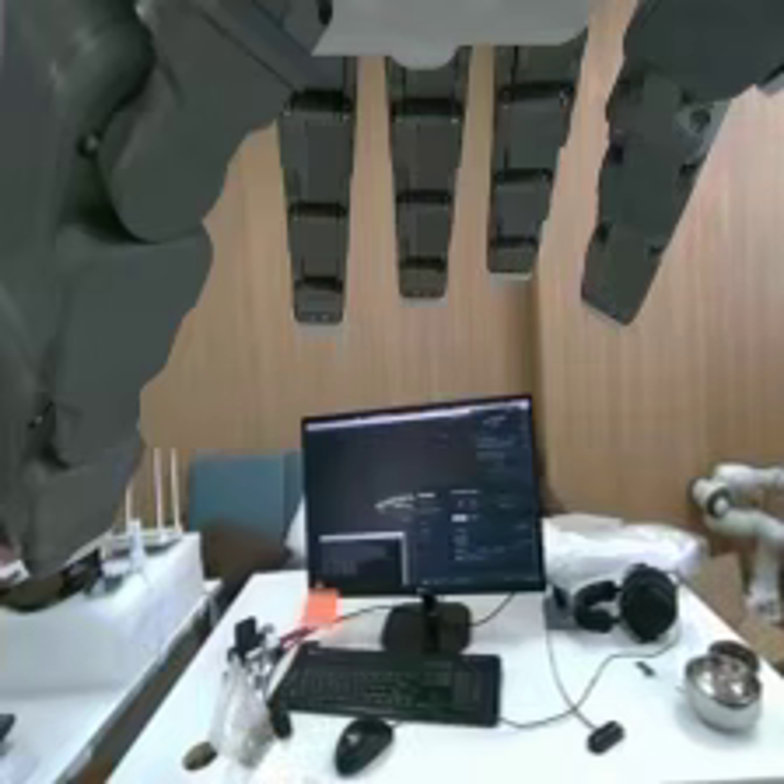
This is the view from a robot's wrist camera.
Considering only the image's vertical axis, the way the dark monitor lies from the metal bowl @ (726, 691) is up.
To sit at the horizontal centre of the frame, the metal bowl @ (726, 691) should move left.
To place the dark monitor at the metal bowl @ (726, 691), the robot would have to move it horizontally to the right in the image.
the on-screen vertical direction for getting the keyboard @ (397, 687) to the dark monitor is up
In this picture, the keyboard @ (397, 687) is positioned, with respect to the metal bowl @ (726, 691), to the left.
